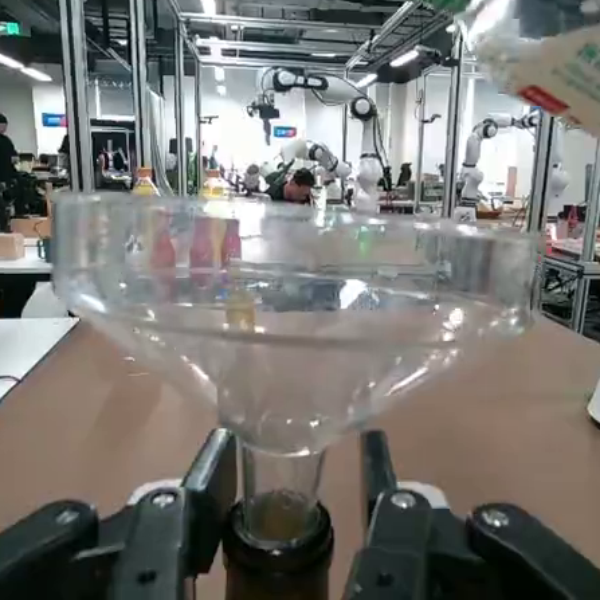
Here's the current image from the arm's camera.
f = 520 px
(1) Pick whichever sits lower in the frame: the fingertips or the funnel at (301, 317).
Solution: the fingertips
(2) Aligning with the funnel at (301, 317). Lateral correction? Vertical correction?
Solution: 0.4 cm to the right and 5.2 cm up
